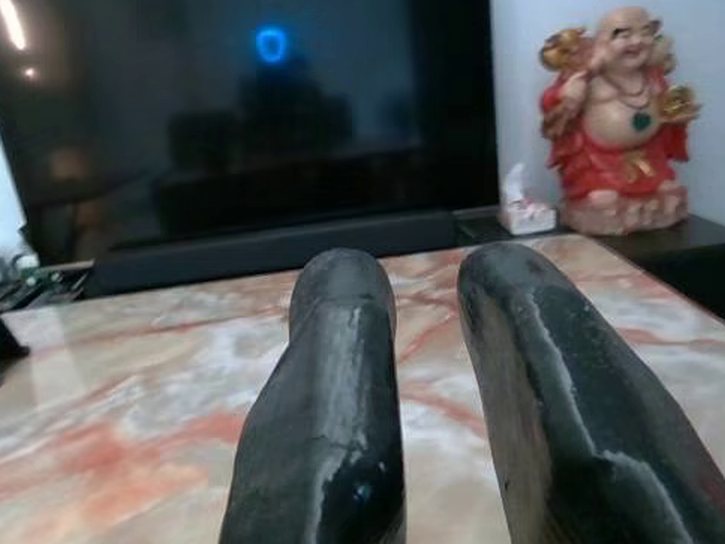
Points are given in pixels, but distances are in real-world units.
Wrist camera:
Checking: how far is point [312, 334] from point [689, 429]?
approximately 1.8 inches
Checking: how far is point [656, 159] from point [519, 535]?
approximately 55.6 inches
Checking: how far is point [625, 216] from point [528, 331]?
approximately 52.2 inches
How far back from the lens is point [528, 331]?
approximately 2.8 inches
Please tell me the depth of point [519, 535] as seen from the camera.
approximately 3.1 inches
